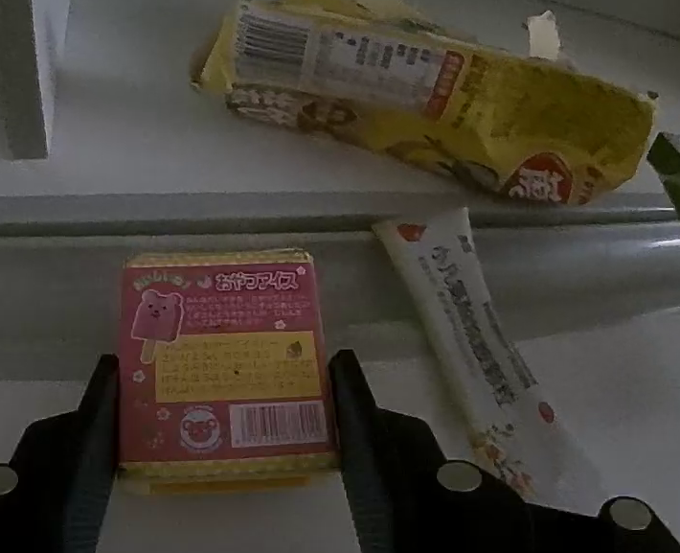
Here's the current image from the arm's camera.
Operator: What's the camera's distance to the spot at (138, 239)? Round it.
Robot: The depth is 15 cm.
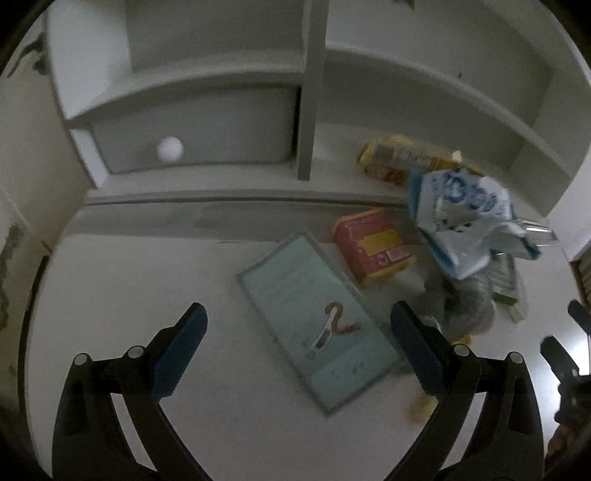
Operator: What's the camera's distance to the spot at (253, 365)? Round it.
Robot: The depth is 14 cm.
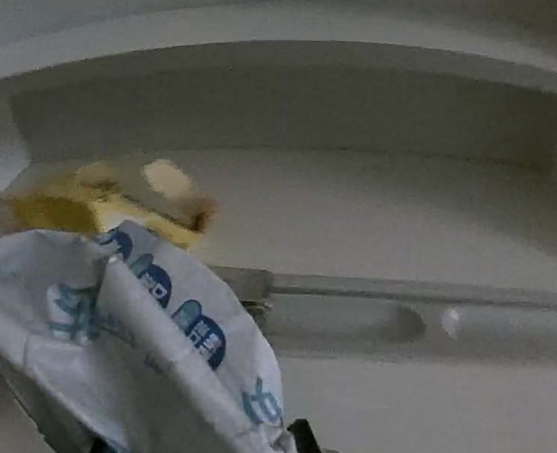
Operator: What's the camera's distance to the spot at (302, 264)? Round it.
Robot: The depth is 28 cm.
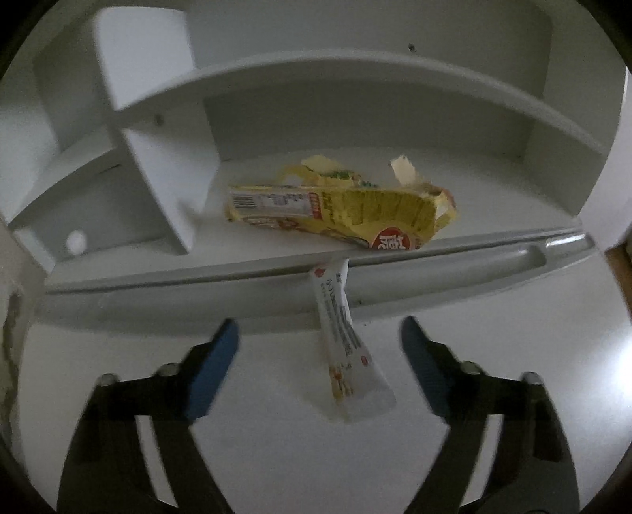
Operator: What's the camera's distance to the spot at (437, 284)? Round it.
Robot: The depth is 16 cm.
